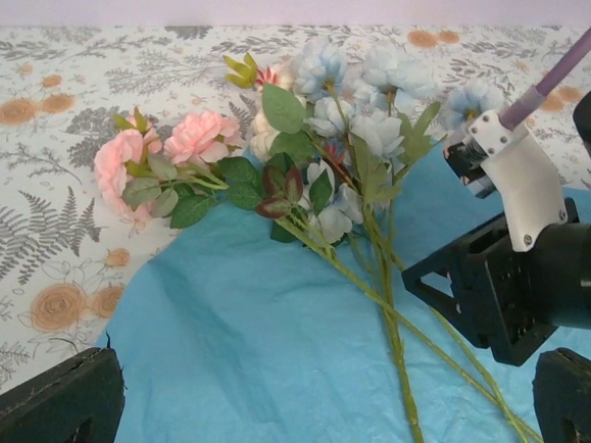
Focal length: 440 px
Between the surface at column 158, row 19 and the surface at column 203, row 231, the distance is 32.3 cm.
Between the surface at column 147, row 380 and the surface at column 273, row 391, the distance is 9.1 cm.
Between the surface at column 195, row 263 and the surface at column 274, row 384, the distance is 12.1 cm.
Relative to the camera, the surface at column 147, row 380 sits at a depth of 32.5 cm.
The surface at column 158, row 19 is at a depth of 56.3 cm.
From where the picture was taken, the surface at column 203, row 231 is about 40.1 cm away.
